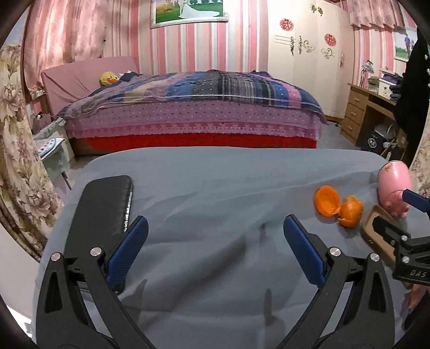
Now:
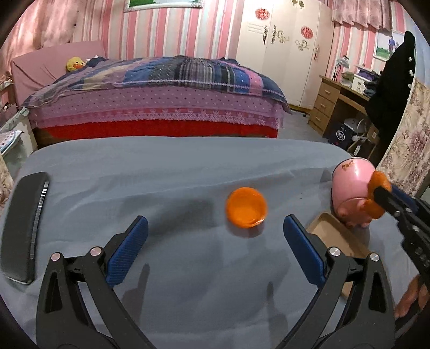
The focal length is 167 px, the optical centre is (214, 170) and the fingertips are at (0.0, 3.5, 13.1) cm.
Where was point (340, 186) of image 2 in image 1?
[385, 184]
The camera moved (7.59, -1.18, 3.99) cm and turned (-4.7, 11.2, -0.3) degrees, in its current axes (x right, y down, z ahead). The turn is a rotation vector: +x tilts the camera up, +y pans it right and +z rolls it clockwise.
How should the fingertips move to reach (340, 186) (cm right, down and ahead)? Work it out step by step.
Match in image 1: (385, 184)
Lens distortion: too large to triangulate
Estimated depth ≈ 16.7 cm
Right of the camera ≈ 16.1 cm
Down from the camera ≈ 2.0 cm
Offset = (right, down, depth) − fingertips = (16.1, 2.0, 16.7) − (0.0, 3.5, 13.1) = (16.1, -1.5, 3.6) cm
Is that point where the fingertips would close? no
